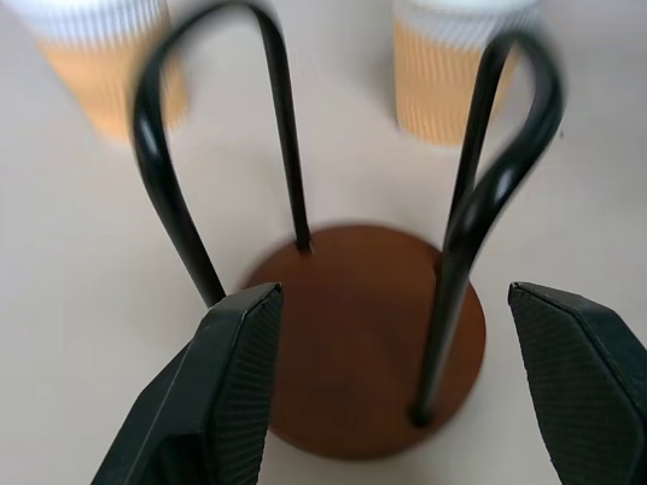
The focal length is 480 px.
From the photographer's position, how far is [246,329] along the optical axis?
0.256ft

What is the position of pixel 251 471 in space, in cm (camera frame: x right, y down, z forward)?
(-1.2, 3.8, 7.7)

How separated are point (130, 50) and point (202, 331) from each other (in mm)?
209

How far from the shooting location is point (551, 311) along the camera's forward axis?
0.272 feet

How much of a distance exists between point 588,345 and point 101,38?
24.3cm

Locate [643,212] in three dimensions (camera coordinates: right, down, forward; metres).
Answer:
(0.161, -0.015, 0.231)

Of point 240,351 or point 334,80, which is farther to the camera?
point 334,80

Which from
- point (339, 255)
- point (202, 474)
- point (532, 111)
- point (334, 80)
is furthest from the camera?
point (334, 80)

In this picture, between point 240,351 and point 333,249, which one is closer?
point 240,351

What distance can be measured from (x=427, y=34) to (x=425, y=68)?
1.8 cm

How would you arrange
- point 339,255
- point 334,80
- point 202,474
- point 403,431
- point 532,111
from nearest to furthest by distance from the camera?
point 202,474, point 532,111, point 403,431, point 339,255, point 334,80

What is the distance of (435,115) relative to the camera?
254 mm

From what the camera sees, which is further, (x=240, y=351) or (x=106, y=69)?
(x=106, y=69)

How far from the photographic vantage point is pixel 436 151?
0.266m

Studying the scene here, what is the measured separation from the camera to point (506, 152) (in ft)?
0.267

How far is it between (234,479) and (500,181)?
0.206ft

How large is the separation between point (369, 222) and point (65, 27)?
6.52 inches

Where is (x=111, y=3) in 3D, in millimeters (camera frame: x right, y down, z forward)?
(-95, -107, 220)

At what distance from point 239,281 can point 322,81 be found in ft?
0.506

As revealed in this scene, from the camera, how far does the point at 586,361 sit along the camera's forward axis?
0.069 metres

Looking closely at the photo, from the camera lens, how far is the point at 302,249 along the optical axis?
0.223 m

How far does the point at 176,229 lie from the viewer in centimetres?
10.3

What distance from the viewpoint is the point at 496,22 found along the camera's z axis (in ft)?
0.691
